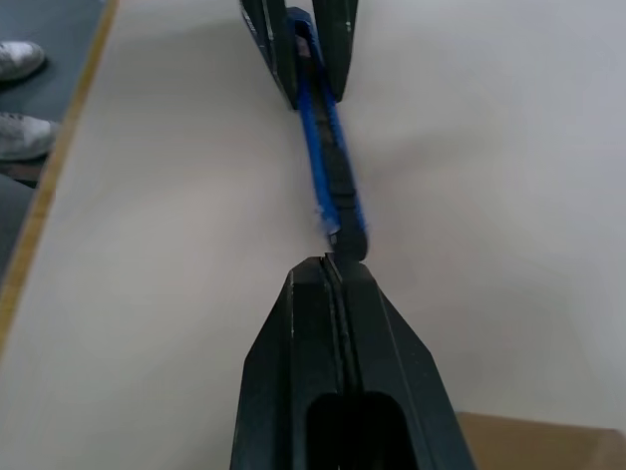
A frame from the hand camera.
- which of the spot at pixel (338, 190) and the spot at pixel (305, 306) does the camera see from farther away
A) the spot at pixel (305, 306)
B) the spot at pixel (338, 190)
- B)
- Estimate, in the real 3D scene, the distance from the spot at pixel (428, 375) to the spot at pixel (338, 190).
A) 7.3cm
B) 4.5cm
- A)
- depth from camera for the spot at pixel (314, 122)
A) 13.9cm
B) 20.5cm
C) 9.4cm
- A)
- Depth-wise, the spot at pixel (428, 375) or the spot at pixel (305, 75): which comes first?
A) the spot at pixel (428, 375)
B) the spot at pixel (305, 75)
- A)
